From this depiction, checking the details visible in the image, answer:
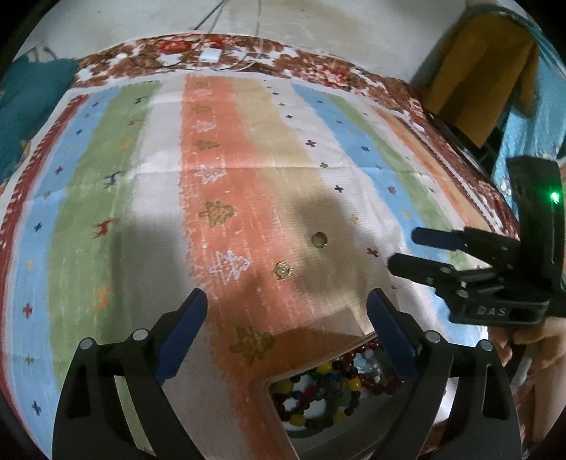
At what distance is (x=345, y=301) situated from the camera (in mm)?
235

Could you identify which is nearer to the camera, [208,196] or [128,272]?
[128,272]

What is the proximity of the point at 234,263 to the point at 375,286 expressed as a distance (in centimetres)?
17.5

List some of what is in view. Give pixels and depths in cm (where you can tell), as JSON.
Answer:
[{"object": "yellow garment", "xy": [477, 81]}, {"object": "metal tray", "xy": [283, 418]}, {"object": "plain silver ring", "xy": [319, 240]}, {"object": "striped cloth", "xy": [247, 159], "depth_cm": 31.6}, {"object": "gold ornate ring", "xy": [284, 271]}]

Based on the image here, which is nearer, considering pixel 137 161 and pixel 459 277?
pixel 459 277

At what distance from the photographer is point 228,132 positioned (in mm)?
344

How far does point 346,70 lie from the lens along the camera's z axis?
2.557 ft

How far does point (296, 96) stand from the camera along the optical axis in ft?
1.713

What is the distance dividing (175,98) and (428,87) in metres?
1.277

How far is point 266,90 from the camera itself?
48.9cm

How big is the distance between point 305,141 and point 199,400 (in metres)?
0.426

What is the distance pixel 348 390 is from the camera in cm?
16.3

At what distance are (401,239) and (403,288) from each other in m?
0.092

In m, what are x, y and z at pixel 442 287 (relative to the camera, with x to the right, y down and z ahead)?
(0.101, 0.035, 0.112)

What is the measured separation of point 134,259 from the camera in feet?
0.602

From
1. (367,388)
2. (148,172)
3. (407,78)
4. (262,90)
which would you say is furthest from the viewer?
(407,78)

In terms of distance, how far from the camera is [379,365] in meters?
0.189

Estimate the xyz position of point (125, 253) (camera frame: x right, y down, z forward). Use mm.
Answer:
(-169, 20, 182)
